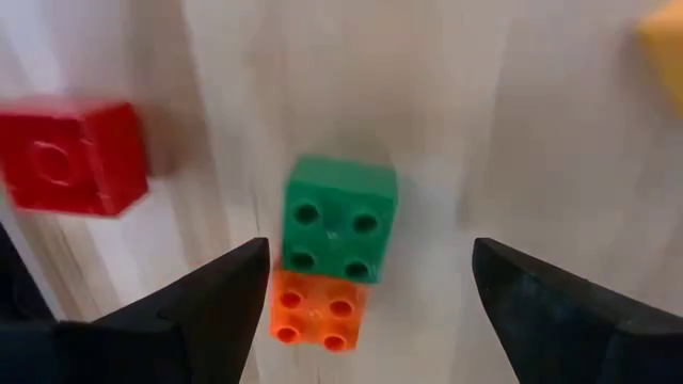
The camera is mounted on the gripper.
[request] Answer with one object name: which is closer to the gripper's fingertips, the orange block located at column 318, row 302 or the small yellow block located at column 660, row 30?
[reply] The orange block.
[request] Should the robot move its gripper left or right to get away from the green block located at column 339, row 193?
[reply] Right.
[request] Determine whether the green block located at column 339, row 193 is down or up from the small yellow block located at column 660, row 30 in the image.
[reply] Down.
